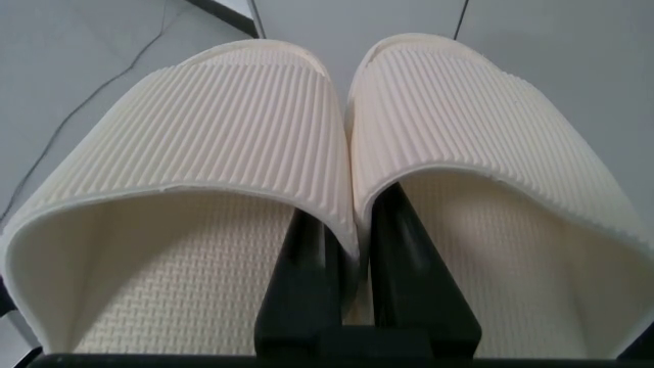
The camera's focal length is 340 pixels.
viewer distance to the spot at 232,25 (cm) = 76.8
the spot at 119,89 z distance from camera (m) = 0.998
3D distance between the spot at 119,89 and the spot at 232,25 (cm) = 47.5
